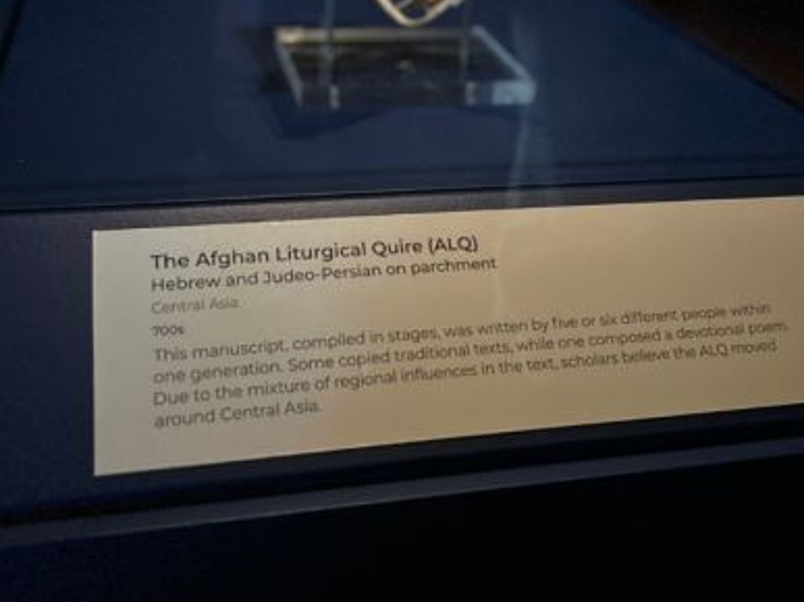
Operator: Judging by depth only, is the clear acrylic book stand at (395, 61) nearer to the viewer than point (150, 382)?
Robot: No.
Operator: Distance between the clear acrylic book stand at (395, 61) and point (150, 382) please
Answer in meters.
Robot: 0.305 meters.
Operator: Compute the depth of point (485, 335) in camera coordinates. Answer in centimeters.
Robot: 67.7 centimeters.
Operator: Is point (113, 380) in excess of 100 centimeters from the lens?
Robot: No.
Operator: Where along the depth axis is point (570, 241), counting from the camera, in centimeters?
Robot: 70.0 centimeters.
